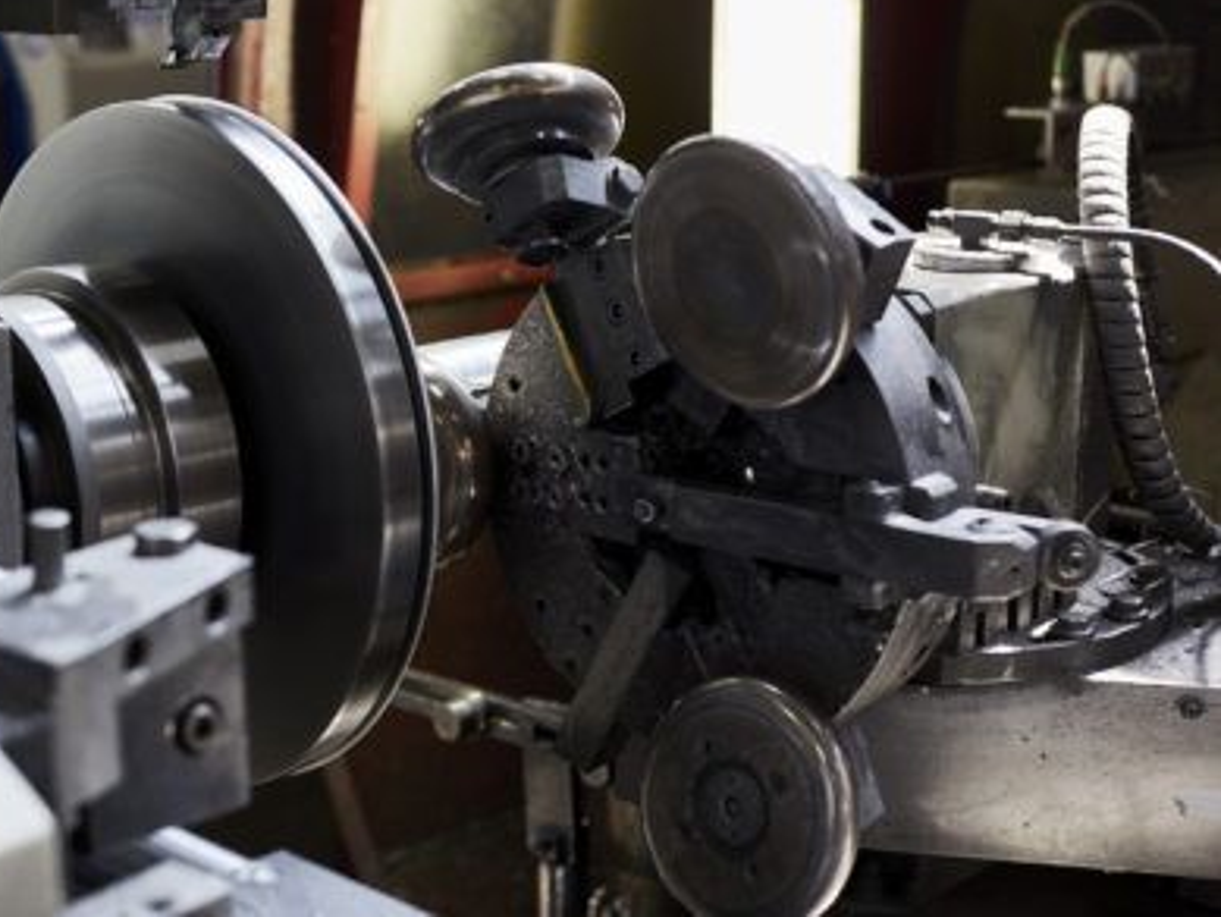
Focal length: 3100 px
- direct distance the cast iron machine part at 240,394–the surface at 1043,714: 2.3 ft
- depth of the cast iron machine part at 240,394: 7.4 ft
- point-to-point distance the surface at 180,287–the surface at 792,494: 1.6 ft
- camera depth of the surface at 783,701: 7.5 ft
